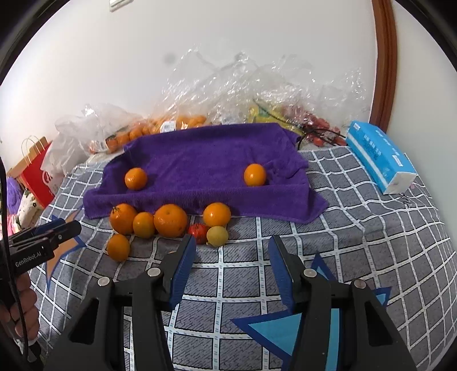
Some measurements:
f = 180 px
How far is the grey checked cloth from me, looking through this camera? Tell me briefly.
Answer: 16.2 cm, roughly.
Not the length, the width: how wide is the yellowish fruit? Tell me briefly.
Answer: 2.4 cm or so.
Determine whether the blue tissue pack or the yellowish fruit is closer to the camera. Tell me briefly.
Answer: That would be the yellowish fruit.
What's the range from the camera to the small red tomato? Tell me briefly.
Answer: The depth is 19.5 cm.
From the camera's point of view, which is nearer: the purple towel or the lone orange? Tell me briefly.
Answer: The closer one is the lone orange.
